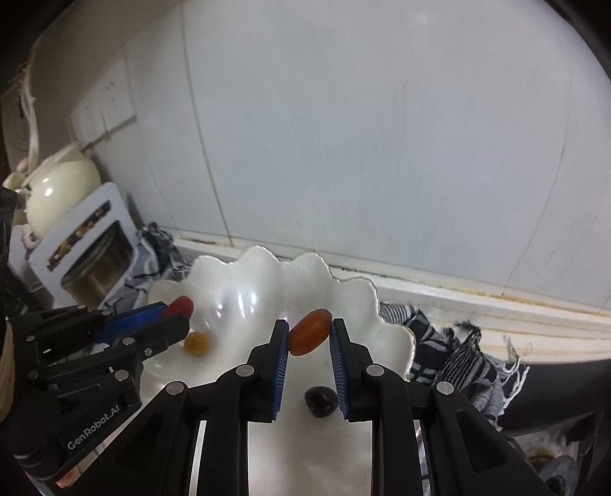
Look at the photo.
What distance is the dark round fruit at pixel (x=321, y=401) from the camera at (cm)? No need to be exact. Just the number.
17

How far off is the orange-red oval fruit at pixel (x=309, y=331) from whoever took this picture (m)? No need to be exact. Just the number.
0.12

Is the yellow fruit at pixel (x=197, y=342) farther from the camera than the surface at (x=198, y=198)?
Nope

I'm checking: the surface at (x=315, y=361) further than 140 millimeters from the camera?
Yep

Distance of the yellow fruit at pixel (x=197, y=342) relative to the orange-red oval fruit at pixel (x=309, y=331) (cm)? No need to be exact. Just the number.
16

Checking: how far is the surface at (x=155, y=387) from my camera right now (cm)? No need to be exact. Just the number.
18

